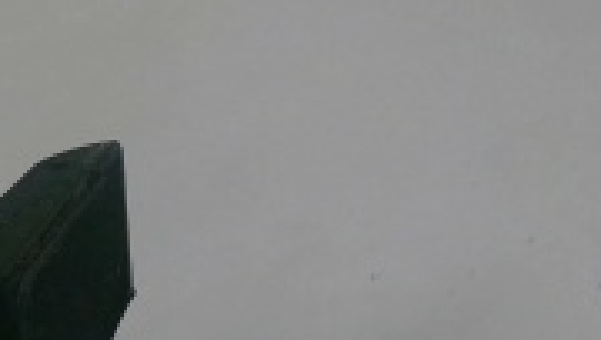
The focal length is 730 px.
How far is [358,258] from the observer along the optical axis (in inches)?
8.78

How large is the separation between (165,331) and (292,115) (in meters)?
0.096

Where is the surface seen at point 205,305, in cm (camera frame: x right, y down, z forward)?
(-2.7, 3.9, 21.1)

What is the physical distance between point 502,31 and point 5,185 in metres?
0.204

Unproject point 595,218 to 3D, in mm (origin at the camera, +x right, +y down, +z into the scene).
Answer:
(96, 16, 237)

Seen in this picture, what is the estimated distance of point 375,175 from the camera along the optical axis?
0.809 feet

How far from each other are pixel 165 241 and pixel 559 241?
12.4cm

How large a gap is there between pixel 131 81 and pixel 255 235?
0.285 ft

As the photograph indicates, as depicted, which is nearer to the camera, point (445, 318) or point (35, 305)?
point (35, 305)

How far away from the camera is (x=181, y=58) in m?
0.284

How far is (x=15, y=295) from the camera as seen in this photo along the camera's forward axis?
0.221ft

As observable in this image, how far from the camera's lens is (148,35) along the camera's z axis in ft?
0.961

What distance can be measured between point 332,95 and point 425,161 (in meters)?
0.045

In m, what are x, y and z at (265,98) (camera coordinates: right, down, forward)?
(-0.013, -0.027, 0.270)

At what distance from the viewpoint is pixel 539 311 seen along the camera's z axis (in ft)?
0.698

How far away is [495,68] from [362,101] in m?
0.058

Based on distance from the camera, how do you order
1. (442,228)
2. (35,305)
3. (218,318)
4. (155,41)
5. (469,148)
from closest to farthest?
(35,305), (218,318), (442,228), (469,148), (155,41)

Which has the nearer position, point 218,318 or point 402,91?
point 218,318

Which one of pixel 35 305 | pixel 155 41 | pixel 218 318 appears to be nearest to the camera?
pixel 35 305

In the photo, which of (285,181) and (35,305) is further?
(285,181)

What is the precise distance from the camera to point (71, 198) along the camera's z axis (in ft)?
0.274

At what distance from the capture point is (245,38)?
0.294 m

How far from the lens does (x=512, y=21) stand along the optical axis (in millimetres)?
307
